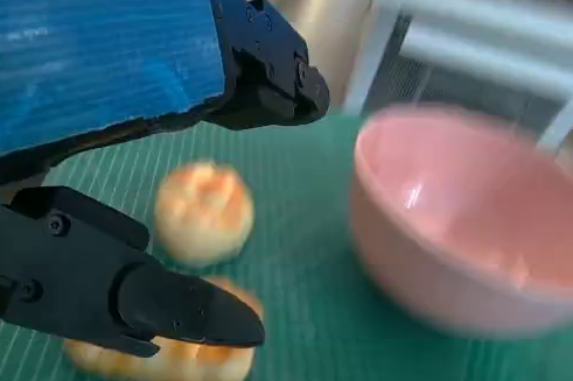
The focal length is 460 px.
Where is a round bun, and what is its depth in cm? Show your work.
Pixel: (203, 211)
Opposite edges: (204, 161), (204, 266)
Apparent size = 266 - 161 = 105 px
Real size: about 7.8 cm
Distance from the camera = focal length * real size / apparent size = 460 * 7.8 / 105 = 34.2 cm
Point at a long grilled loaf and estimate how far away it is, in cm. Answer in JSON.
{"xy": [169, 362], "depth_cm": 24.1}
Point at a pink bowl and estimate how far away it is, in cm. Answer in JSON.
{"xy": [470, 233], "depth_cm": 39.8}
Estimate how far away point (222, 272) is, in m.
0.328
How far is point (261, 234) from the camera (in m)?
0.362
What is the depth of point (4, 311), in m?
0.077
